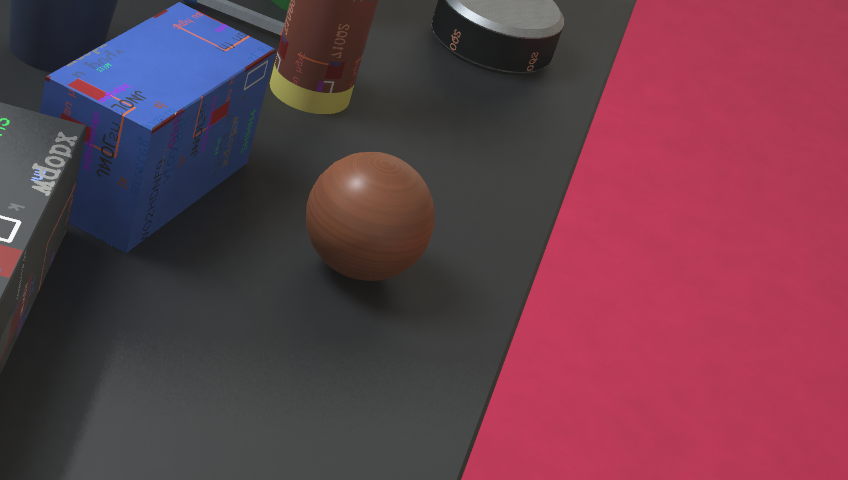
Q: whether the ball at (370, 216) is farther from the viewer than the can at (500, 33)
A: Nope
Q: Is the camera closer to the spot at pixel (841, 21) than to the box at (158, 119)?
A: Nope
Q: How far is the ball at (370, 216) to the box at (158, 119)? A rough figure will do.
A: Around 11 cm
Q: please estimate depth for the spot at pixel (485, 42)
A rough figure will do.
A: Around 111 cm
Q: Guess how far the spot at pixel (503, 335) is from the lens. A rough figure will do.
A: Around 89 cm
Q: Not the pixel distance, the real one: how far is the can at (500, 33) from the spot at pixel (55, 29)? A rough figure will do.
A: Around 30 cm
